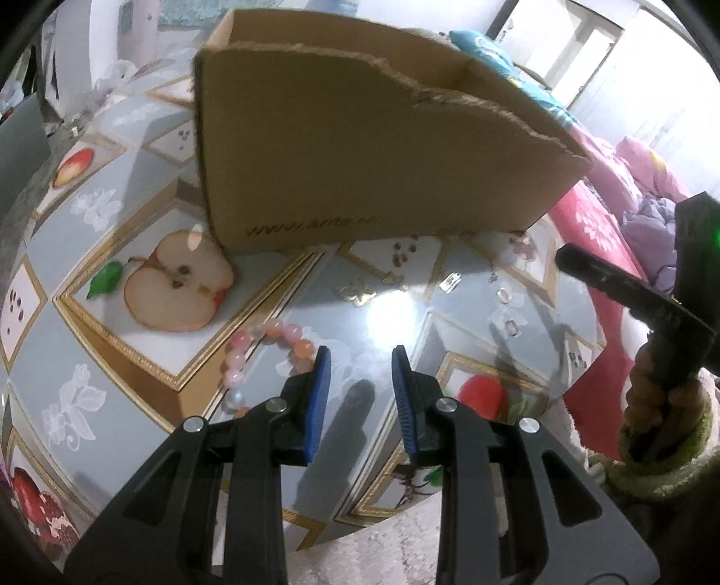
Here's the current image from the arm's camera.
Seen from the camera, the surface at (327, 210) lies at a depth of 14.1 centimetres.
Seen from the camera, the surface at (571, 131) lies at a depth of 48.4 centimetres.
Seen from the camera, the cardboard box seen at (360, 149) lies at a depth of 10.9 centimetres.
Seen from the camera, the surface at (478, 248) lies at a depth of 22.1 centimetres.
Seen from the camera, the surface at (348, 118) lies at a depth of 9.2 centimetres.
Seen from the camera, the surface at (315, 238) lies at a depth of 16.2 centimetres.
